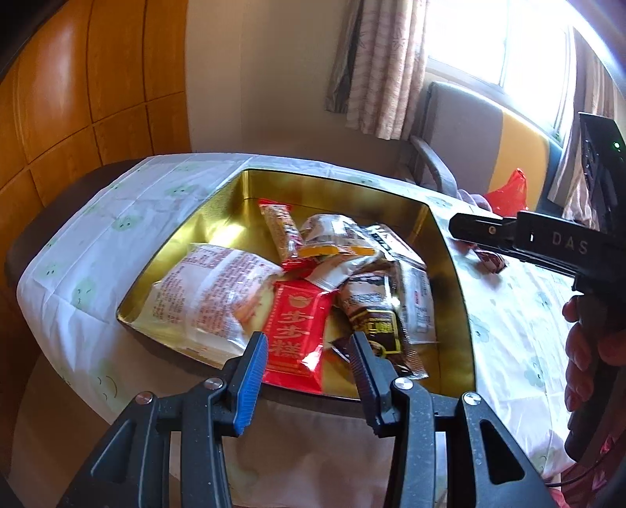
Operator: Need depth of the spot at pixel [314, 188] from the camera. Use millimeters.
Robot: 331 mm
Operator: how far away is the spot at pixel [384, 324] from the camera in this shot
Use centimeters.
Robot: 18.2 cm
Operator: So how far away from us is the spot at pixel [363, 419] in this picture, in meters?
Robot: 0.158 m
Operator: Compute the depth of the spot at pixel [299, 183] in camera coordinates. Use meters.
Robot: 0.329 m
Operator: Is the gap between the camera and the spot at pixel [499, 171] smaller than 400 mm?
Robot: no
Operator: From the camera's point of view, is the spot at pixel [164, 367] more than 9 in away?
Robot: no
